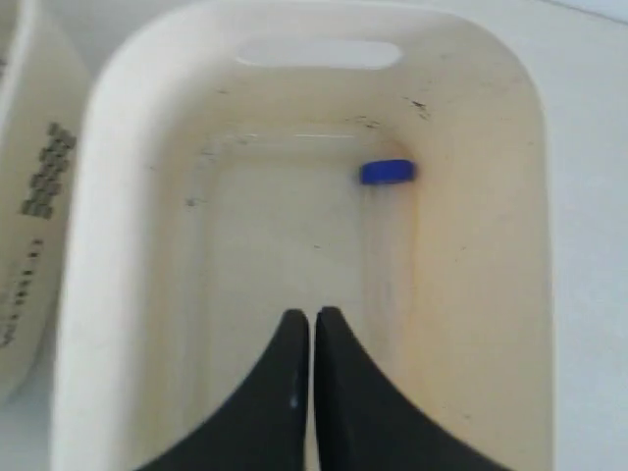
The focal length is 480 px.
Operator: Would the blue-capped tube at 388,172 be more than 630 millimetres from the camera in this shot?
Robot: no
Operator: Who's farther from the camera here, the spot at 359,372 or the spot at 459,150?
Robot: the spot at 459,150
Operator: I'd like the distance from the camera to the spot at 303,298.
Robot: 317 millimetres
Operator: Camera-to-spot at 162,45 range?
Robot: 198 millimetres
